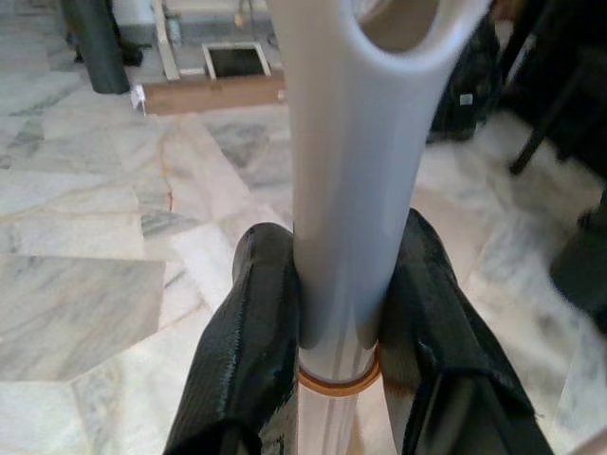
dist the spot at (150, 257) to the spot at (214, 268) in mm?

163

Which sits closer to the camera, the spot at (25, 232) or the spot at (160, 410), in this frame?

spot at (160, 410)

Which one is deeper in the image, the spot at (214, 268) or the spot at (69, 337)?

spot at (214, 268)

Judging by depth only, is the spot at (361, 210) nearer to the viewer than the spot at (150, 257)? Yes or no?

yes

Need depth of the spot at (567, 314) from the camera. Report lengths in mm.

1012

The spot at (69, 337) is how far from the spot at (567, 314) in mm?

1209

